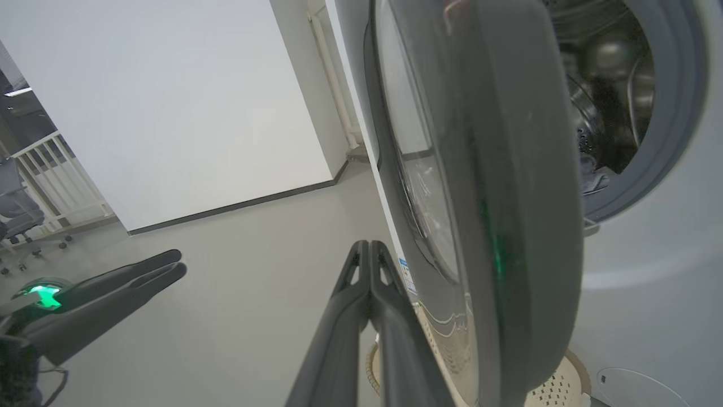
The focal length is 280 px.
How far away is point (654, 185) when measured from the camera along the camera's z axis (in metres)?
0.24

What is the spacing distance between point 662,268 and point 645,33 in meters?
0.21

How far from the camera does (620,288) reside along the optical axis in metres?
0.29

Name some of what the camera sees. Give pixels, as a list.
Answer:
- grey-blue gasket (672,142)
- steel drum (610,67)

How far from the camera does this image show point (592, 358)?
14.03 inches

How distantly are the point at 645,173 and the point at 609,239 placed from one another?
0.09m

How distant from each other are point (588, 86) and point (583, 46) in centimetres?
3.9

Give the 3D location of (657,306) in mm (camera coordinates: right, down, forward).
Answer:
(301, 106, 264)

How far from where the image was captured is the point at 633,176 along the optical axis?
0.25m

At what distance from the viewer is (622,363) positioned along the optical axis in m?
0.32

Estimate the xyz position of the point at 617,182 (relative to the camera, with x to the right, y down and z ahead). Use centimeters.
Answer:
(24.8, -1.9, 25.9)

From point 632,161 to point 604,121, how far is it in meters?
0.05

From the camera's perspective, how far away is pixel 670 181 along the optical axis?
0.744ft

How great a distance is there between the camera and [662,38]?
188mm

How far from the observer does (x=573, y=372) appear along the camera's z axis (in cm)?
34.3
